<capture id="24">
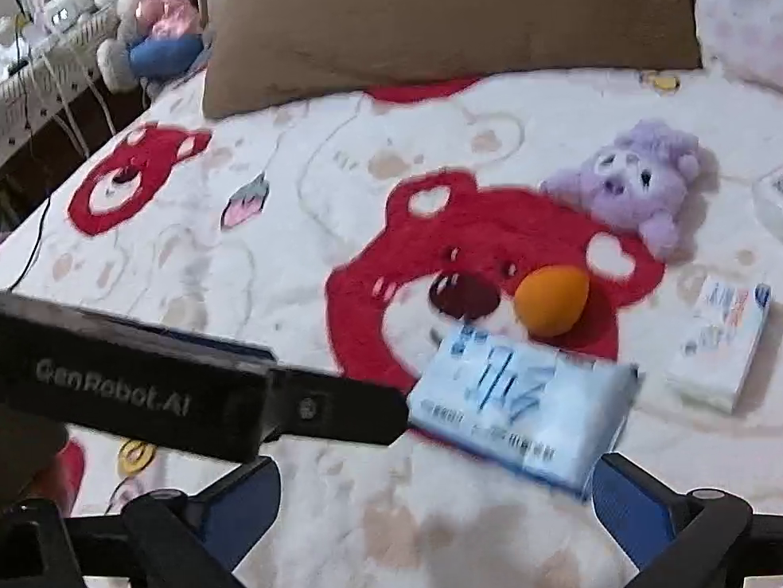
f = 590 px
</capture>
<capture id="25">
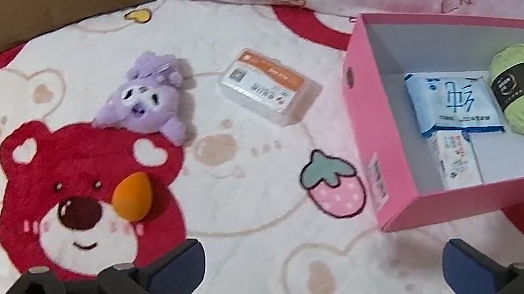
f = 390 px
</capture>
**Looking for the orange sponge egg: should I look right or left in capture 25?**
left

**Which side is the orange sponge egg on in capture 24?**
right

